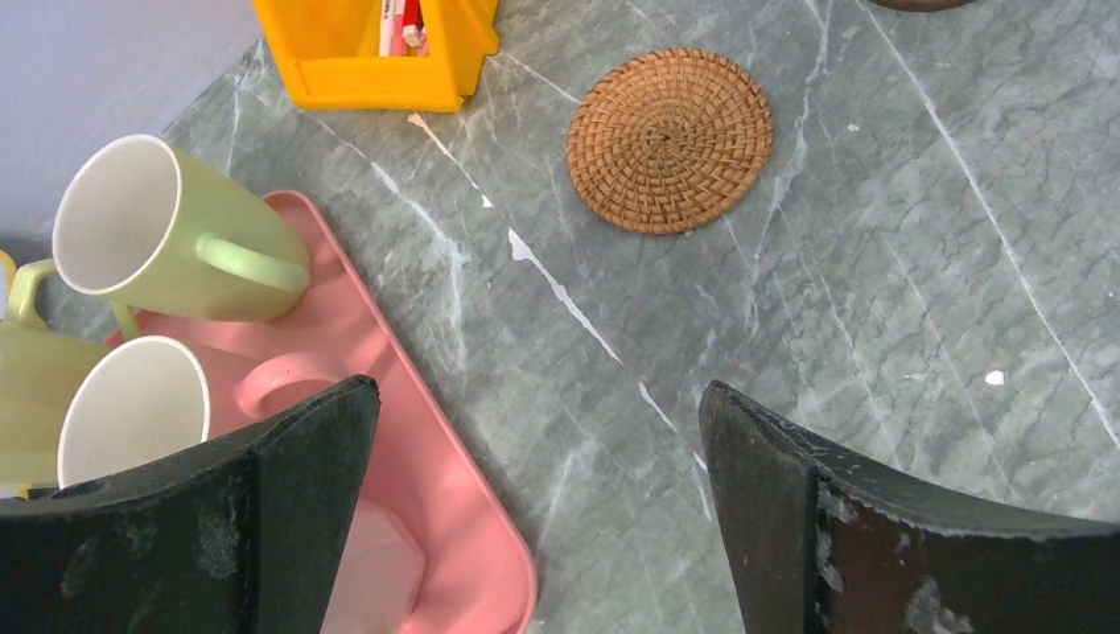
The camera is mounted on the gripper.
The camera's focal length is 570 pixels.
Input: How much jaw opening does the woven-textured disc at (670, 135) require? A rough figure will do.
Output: Approximately 11 cm
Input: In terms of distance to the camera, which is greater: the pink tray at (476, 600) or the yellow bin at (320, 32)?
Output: The yellow bin
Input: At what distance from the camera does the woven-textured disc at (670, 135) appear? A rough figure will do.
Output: Approximately 30 cm
